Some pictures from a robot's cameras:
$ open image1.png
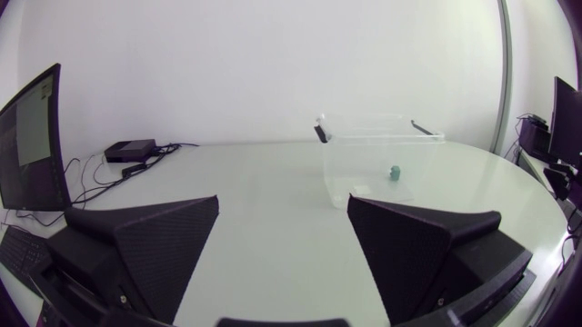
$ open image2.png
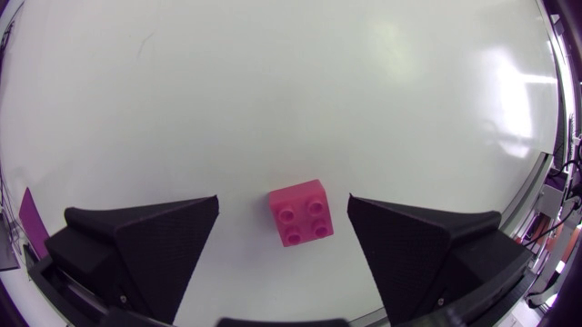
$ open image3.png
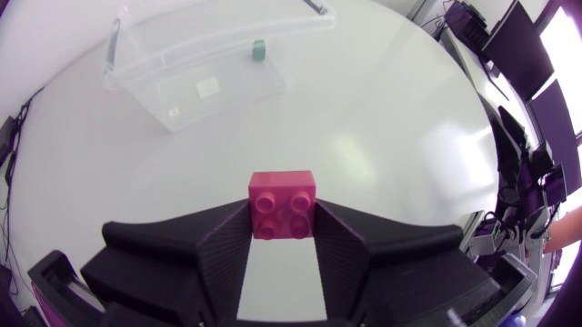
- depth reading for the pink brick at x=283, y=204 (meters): 0.093
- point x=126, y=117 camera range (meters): 0.305
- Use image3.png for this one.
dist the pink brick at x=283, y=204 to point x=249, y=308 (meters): 0.244
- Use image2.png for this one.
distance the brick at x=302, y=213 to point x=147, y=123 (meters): 0.115
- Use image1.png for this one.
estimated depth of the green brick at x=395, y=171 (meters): 0.425
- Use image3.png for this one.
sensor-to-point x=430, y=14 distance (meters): 0.789
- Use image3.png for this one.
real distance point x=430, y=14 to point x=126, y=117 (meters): 1.472
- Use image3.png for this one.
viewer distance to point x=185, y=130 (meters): 0.314
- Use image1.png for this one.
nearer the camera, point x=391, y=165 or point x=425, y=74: point x=391, y=165
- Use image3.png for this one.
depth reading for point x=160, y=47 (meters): 0.382
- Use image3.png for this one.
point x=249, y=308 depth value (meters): 0.224
